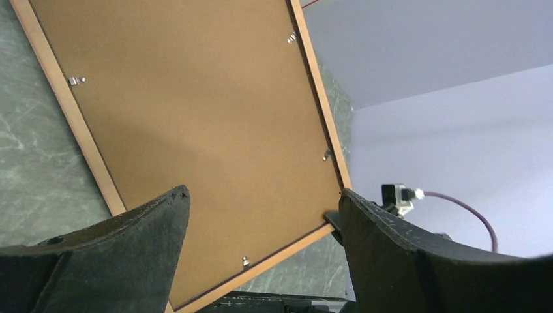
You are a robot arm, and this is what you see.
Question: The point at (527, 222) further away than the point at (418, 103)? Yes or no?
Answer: no

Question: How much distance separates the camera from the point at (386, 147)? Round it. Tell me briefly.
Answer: Maybe 40 inches.

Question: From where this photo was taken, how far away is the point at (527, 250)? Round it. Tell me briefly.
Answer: 27 inches.

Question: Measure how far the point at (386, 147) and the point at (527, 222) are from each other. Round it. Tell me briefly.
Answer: That's roughly 17 inches.

